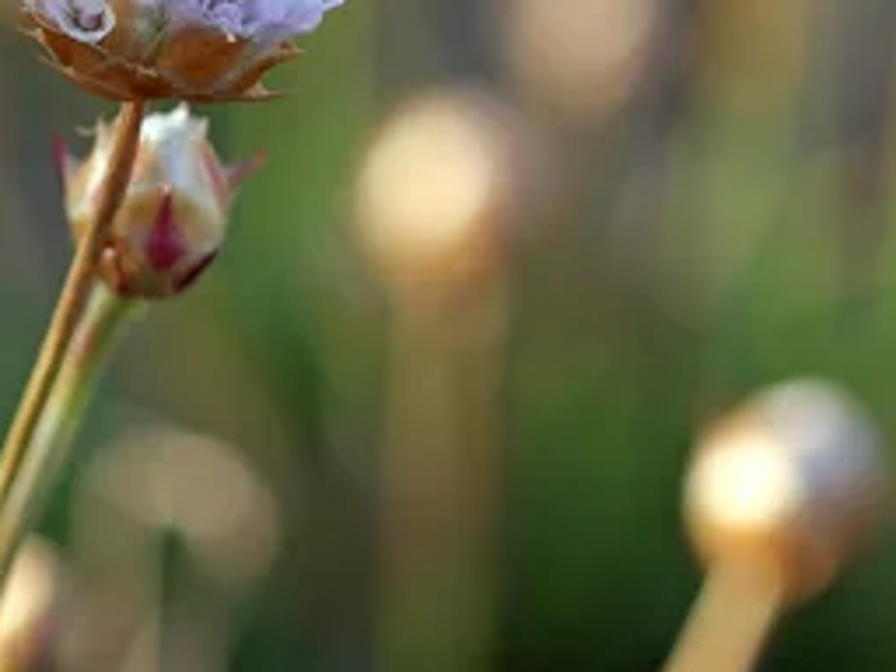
- Range to the brown bract sheath at (166, 68) (inches)?
- roughly 8.5 inches
- wondering how long the brown bract sheath at (166, 68) is
(Unit: inches)
- roughly 0.5 inches
